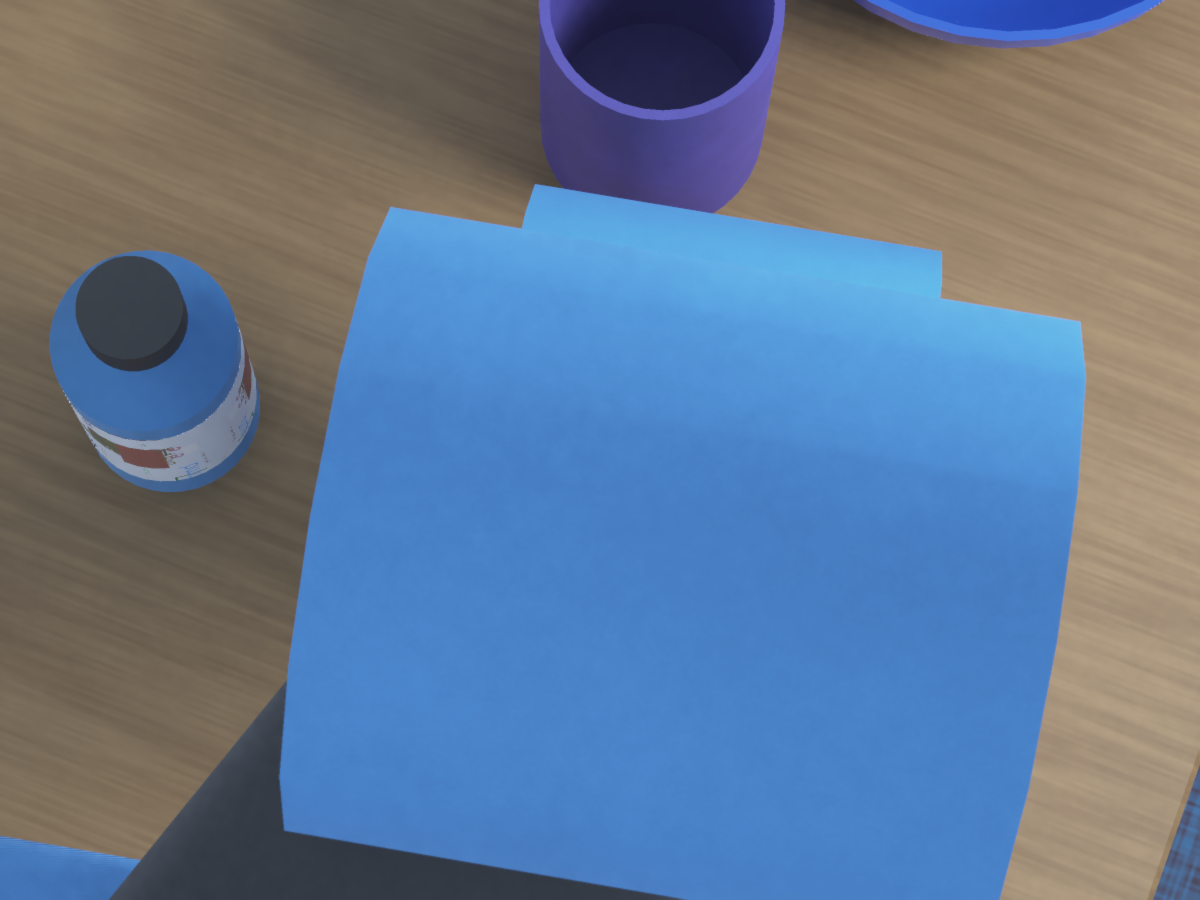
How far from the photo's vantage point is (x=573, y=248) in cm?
50.4

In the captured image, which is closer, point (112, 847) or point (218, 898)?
point (218, 898)

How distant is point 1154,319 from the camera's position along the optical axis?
1053 millimetres

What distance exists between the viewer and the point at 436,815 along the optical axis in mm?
491

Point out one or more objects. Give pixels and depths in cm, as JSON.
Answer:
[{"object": "bottle", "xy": [156, 370], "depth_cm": 94.6}]

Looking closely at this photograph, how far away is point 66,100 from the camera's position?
1065mm

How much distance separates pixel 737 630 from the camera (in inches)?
18.47

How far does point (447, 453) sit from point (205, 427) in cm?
51.5

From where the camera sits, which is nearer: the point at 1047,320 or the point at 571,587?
the point at 571,587

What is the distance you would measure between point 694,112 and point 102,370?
0.601ft

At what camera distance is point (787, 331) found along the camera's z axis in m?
0.487

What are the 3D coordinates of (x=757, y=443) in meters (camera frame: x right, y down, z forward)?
(0.022, -0.001, 0.473)

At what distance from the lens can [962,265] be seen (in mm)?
1056

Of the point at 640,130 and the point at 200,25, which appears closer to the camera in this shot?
the point at 640,130

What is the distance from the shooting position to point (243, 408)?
100.5cm

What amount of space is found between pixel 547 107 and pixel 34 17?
0.585 ft

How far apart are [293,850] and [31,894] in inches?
4.39

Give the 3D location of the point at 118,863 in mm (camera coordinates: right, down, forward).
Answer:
(-94, 81, 658)
